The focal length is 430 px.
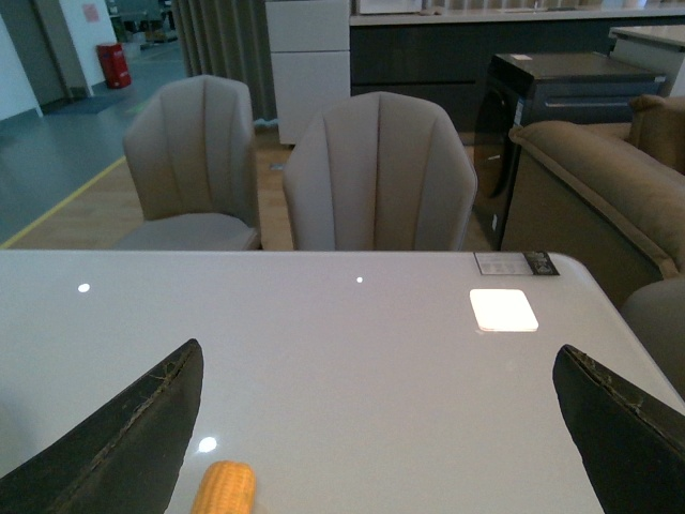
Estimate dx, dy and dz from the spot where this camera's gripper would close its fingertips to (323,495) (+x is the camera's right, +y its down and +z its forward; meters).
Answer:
(-0.027, 0.208, 0.318)

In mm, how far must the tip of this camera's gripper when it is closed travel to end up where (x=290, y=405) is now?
454

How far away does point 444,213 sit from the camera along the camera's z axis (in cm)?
100.5

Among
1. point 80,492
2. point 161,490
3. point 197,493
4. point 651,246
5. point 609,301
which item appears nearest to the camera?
point 80,492

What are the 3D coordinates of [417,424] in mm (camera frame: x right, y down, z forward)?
(88, 191, 499)

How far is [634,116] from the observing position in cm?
148.2

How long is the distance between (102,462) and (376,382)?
0.51 meters

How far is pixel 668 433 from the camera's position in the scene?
0.07 meters

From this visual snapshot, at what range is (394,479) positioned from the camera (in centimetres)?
44.1

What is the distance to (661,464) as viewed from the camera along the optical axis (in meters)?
0.07

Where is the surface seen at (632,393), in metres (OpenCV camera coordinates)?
(0.055, 0.025, 0.080)

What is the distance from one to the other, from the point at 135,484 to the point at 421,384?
1.675 feet

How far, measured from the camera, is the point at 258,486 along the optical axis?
1.384 ft

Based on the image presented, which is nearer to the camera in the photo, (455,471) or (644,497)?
(644,497)

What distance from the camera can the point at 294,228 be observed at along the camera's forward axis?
3.319ft

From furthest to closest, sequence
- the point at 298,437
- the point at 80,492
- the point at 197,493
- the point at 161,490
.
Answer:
the point at 298,437 → the point at 197,493 → the point at 161,490 → the point at 80,492

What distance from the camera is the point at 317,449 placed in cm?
46.7

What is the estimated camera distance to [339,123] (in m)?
1.01

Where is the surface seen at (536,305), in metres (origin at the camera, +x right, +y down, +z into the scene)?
(0.312, 0.070, 0.684)

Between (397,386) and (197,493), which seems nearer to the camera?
(197,493)

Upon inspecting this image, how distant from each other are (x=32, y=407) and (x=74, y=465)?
0.59 metres

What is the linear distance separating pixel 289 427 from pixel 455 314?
1.039 feet

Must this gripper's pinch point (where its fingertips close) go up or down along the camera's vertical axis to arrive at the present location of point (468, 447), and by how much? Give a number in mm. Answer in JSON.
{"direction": "down", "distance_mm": 184}

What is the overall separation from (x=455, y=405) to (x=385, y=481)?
135 millimetres

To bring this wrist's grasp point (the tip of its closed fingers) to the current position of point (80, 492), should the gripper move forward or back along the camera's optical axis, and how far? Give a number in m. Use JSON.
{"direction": "back", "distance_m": 0.040}

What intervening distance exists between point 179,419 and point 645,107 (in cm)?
179.5
